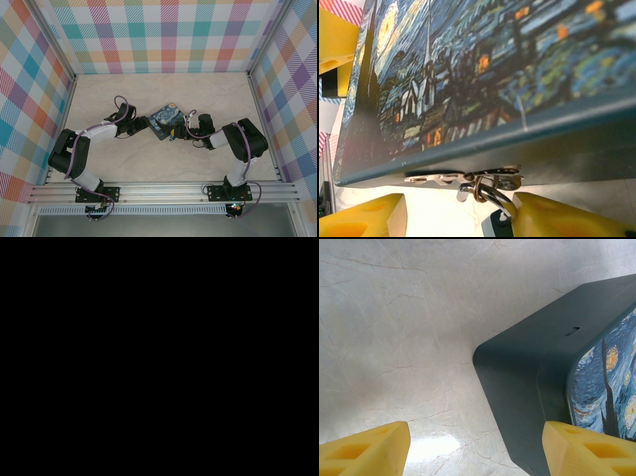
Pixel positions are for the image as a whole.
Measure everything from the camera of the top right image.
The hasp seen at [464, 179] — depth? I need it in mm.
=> 68 mm
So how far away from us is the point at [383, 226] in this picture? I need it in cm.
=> 6.7 cm
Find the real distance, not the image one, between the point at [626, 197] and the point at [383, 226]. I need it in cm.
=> 7.9 cm
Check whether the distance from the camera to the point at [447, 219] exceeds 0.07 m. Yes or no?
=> yes
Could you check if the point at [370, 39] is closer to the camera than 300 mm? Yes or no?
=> yes
